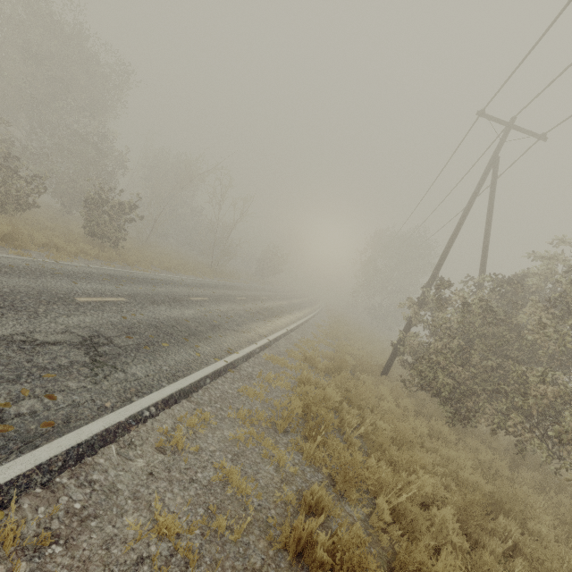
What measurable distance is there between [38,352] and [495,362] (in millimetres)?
11335

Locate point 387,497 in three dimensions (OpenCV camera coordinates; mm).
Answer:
(1539, 3207, 4340)

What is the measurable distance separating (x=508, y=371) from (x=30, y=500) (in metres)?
10.9

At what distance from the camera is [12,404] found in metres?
3.21

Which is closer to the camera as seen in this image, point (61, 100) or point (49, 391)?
point (49, 391)

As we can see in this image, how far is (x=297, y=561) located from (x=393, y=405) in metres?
6.09

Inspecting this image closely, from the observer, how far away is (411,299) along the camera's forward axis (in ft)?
40.5

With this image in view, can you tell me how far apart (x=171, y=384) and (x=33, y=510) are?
8.41 feet

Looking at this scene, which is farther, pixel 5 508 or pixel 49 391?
pixel 49 391

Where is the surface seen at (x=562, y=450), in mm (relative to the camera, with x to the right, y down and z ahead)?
(6532, 3873, 6754)

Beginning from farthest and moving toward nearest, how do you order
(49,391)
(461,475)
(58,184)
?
(58,184) → (461,475) → (49,391)

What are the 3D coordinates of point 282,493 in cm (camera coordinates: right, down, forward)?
(-4, 275, 379)

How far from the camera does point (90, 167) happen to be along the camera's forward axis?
2195 centimetres

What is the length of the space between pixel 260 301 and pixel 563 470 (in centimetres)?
1543

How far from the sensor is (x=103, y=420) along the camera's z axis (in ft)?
11.7

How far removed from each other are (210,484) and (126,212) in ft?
55.1

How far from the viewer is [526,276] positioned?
10414 mm

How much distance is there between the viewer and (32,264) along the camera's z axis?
8.20 m

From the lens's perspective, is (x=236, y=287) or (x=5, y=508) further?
(x=236, y=287)

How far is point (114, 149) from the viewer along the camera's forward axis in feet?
73.8

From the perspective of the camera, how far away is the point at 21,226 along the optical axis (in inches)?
471

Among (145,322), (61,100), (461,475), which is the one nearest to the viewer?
(461,475)

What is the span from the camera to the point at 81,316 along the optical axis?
597cm
